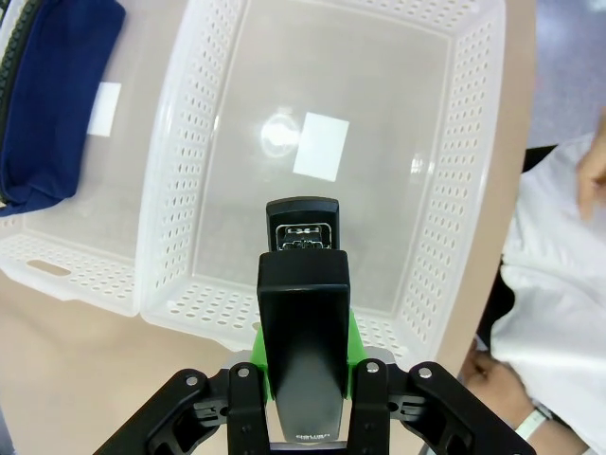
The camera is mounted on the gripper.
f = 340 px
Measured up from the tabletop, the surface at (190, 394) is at 20.0 centimeters.
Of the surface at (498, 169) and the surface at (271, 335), the surface at (498, 169) is lower.
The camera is 28.2 centimeters above the tabletop.
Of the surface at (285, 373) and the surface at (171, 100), the surface at (171, 100) is lower.
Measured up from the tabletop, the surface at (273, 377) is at 18.5 centimeters.
